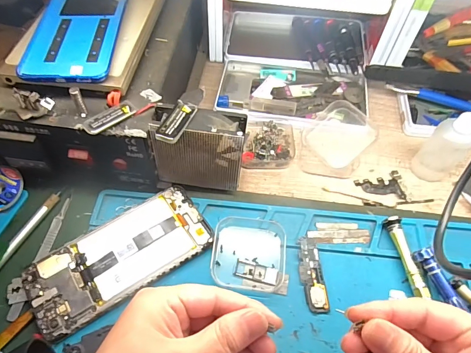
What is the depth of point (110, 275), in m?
0.296
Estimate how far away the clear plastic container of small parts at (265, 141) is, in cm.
37.7
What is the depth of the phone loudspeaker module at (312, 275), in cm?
30.0
